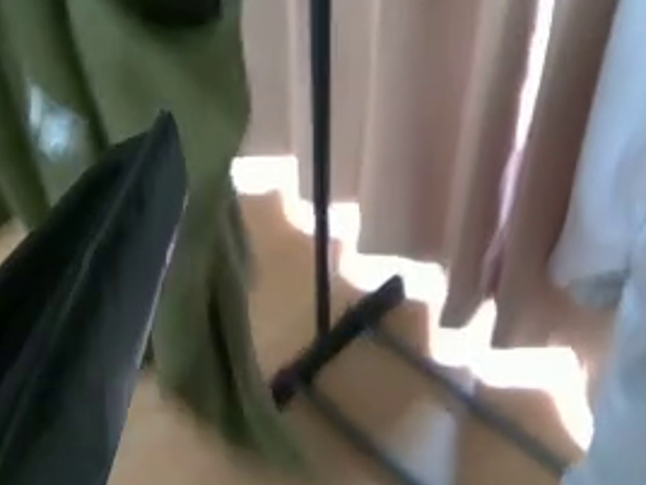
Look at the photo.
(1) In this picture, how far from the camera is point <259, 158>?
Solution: 58.0 in.
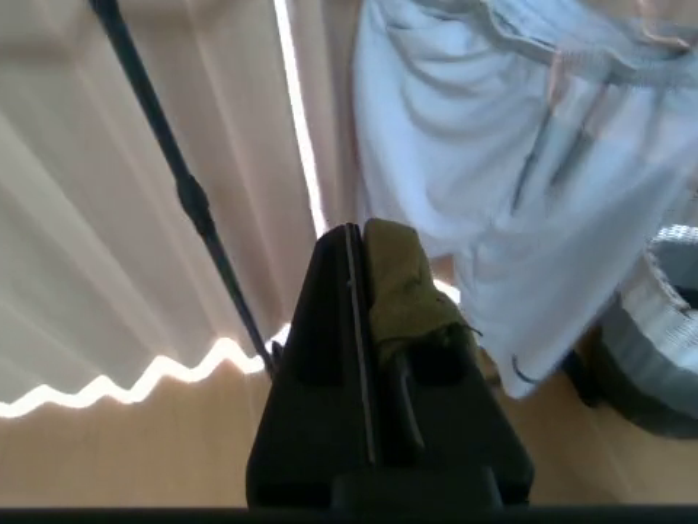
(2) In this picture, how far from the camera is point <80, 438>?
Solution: 51.8 in.
